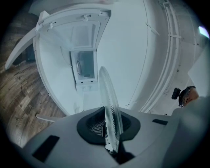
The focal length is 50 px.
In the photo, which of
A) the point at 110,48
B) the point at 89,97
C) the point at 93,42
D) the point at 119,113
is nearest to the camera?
the point at 119,113

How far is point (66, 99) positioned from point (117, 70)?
2.725 ft

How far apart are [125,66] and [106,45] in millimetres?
488

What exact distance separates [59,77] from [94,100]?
3.036ft

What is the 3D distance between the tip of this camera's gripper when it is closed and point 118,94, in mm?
1146

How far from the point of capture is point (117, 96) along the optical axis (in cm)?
121.4

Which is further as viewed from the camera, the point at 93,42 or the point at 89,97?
the point at 89,97

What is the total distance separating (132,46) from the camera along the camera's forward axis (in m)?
0.699

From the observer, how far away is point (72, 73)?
463 millimetres

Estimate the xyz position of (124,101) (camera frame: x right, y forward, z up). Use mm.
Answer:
(605, 1465, -592)

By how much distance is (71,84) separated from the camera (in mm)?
402

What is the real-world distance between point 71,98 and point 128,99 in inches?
61.14

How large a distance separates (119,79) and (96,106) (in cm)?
85.9

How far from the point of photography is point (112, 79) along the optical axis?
918 mm

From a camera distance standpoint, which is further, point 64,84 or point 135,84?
point 135,84

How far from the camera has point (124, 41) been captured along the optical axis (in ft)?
2.047

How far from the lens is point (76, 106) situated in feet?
1.414

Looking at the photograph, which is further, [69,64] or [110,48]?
[110,48]

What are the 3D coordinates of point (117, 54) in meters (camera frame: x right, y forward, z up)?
(0.187, 0.714, 0.451)

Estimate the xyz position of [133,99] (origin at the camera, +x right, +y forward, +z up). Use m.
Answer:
(0.967, 1.567, -0.561)

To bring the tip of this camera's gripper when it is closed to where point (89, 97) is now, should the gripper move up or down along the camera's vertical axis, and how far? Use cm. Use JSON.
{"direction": "down", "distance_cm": 25.3}

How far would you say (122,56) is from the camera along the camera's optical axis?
0.747 m

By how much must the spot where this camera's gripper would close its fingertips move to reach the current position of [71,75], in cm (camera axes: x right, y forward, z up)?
(-33.4, 30.3, 12.3)

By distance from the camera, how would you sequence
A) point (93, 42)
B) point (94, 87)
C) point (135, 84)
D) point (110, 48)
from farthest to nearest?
point (135, 84)
point (110, 48)
point (94, 87)
point (93, 42)

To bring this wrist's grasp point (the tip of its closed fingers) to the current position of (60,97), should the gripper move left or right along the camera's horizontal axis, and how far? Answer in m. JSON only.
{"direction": "left", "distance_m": 0.259}

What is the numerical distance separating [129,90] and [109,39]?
120.8cm

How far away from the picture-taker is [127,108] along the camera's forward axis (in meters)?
1.813
